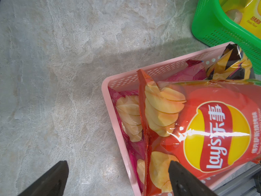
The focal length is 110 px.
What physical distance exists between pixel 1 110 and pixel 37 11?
8.08 inches

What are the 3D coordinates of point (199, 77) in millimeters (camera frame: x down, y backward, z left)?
(-39, -241, -139)

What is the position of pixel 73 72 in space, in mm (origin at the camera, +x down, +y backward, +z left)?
(-55, -236, 129)

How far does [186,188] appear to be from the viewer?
76mm

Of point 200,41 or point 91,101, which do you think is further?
point 200,41

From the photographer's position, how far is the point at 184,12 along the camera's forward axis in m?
0.360

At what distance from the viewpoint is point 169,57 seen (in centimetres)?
32.9

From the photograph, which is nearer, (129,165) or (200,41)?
(129,165)

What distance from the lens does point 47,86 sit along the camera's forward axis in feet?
0.705

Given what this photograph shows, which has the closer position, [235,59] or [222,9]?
[235,59]

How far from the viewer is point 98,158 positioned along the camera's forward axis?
0.766 ft

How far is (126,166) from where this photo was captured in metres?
0.175

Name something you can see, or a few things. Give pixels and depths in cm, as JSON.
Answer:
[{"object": "orange-red bag", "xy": [212, 127], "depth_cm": 13.3}]

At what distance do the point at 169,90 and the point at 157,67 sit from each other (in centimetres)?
9.5

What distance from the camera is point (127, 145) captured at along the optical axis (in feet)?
0.594

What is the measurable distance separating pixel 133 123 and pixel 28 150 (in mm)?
212

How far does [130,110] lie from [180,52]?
26.7 cm

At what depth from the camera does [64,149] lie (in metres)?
0.212
